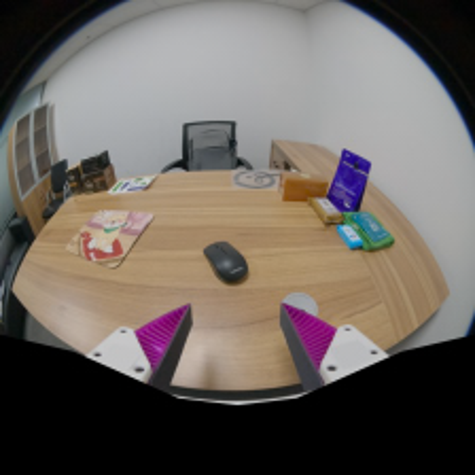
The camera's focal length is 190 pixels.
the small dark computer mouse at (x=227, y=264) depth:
13.2 in
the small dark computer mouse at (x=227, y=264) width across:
2.1 in
